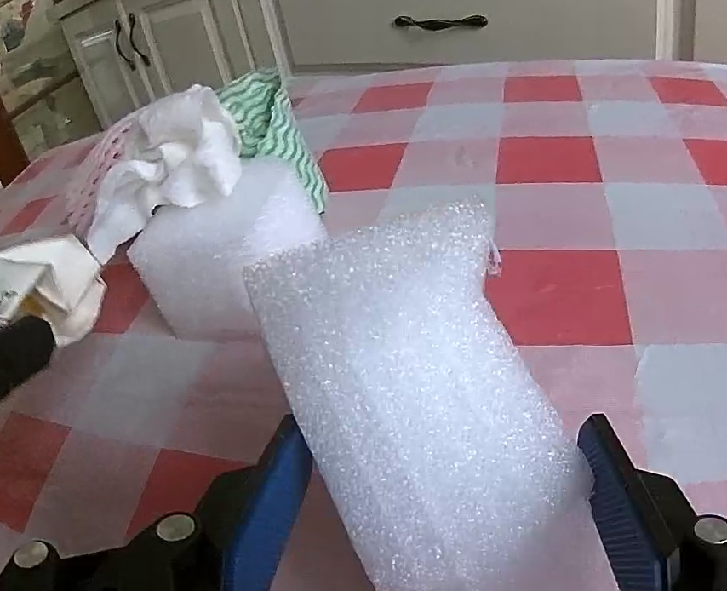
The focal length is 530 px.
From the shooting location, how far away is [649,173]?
0.244m

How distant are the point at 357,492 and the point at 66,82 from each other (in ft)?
5.600

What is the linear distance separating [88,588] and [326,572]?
8.7cm

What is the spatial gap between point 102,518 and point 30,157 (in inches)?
61.34

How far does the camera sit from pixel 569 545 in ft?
0.315

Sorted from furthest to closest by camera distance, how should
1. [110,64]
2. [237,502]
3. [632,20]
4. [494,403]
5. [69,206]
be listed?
[110,64]
[632,20]
[69,206]
[494,403]
[237,502]

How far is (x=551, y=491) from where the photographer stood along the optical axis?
0.100 m

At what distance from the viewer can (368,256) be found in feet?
0.434

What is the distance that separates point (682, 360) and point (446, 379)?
103mm

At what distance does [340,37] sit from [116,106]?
80.8 cm

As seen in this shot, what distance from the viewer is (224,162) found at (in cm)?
20.0

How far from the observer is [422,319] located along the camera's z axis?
0.120 metres

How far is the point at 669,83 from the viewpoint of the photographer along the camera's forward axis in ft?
1.066

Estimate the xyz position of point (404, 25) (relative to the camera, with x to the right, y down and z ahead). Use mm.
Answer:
(43, -348, 614)

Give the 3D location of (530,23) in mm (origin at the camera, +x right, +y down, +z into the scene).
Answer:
(181, -313, 519)

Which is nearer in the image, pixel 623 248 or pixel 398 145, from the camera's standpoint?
pixel 623 248

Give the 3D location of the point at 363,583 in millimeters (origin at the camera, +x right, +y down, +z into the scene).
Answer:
(-3, 82, 133)

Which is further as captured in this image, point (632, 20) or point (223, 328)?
point (632, 20)

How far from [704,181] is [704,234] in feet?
0.164

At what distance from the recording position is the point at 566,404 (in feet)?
0.524

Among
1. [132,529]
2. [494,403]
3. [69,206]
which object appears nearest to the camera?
[494,403]

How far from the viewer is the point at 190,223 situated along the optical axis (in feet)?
0.659
